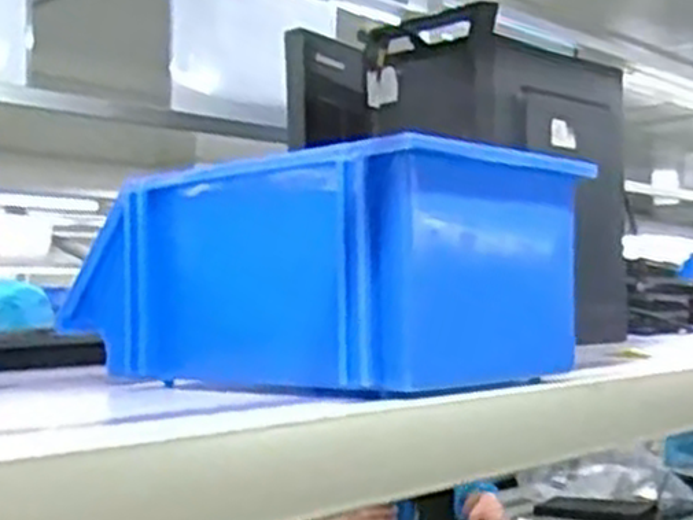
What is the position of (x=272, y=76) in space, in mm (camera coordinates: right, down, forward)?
(-106, -264, 1482)

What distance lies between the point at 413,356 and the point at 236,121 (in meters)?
0.95

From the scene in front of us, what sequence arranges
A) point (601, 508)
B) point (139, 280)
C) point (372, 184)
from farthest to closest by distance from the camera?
1. point (601, 508)
2. point (139, 280)
3. point (372, 184)

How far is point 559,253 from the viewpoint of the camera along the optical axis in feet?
2.22

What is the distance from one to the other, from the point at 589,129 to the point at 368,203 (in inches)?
29.98

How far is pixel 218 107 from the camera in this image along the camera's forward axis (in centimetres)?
143.7

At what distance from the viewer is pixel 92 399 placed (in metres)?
0.74

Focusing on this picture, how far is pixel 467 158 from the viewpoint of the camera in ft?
2.01

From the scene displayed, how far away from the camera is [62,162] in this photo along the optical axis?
162.8cm

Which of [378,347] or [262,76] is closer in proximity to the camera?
[378,347]

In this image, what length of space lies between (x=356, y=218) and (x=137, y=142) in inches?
46.86

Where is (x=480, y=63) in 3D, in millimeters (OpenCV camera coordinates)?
(147, -215, 1133)

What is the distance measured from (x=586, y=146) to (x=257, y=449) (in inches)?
35.34

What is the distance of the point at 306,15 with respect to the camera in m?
1.52

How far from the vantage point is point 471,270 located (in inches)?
24.18

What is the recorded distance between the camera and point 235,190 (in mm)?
727

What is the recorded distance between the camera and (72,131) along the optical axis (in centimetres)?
160.6

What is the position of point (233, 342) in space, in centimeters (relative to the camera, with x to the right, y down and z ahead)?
(-8.3, 6.1, 76.3)

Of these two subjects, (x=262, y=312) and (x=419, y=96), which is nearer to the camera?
(x=262, y=312)

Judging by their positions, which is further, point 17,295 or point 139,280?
point 17,295

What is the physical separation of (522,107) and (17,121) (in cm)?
77.0

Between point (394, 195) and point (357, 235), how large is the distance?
30 mm

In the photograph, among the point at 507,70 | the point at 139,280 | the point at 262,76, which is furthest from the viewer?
the point at 262,76
